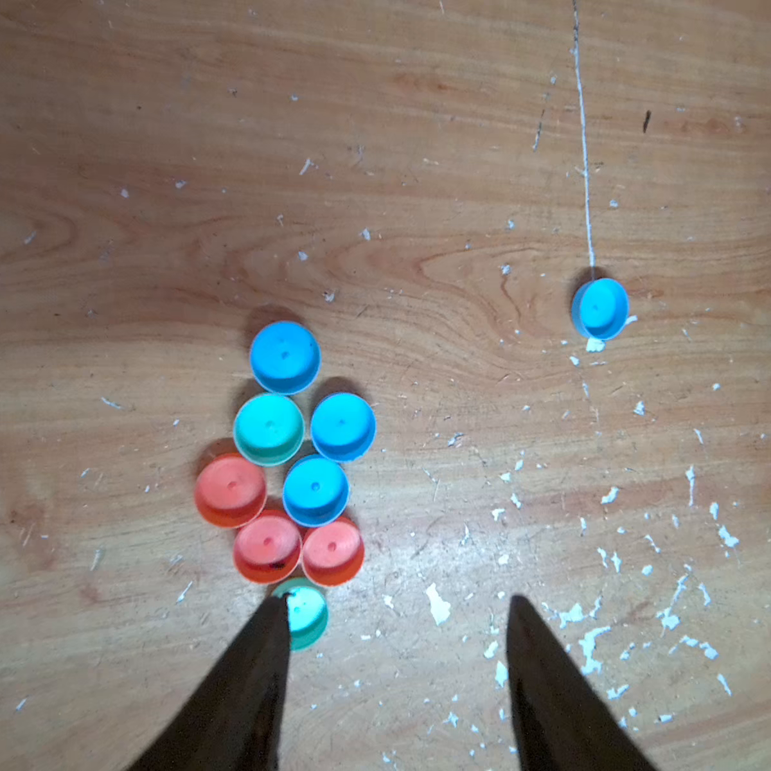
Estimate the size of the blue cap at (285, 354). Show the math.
True size ≈ 2.7 cm
Opposite edges: (285, 321), (285, 394)
Size in pixels = 394 - 321 = 73 px
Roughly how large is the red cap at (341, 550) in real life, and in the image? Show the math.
True size ≈ 2.7 cm
Opposite edges: (303, 568), (362, 541)
Size in pixels = √((362 - 303)² + (568 - 541)²) = 65 px
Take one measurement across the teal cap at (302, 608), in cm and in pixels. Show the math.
True size ≈ 2.9 cm
Opposite edges: (292, 578), (315, 643)
Size in pixels = √((315 - 292)² + (643 - 578)²) = 69 px
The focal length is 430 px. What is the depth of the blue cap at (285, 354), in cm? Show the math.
Distance from the camera = focal length · true size / size in pixels = 430 · 2.7 / 73 = 15.9 cm
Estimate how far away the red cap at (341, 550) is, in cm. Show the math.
Distance from the camera = focal length · true size / size in pixels = 430 · 2.7 / 65 = 17.9 cm
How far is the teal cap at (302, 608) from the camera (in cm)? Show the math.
Distance from the camera = focal length · true size / size in pixels = 430 · 2.9 / 69 = 18.1 cm
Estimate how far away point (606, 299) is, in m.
0.206
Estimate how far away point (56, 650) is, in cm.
16.3
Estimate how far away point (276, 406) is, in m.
0.171
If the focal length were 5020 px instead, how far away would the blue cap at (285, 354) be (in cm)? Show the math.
Distance from the camera = focal length · true size / size in pixels = 5020 · 2.7 / 73 = 185.7 cm
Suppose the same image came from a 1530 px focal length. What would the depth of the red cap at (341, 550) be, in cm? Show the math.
Distance from the camera = focal length · true size / size in pixels = 1530 · 2.7 / 65 = 63.6 cm
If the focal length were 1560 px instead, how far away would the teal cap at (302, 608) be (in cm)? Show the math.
Distance from the camera = focal length · true size / size in pixels = 1560 · 2.9 / 69 = 65.6 cm
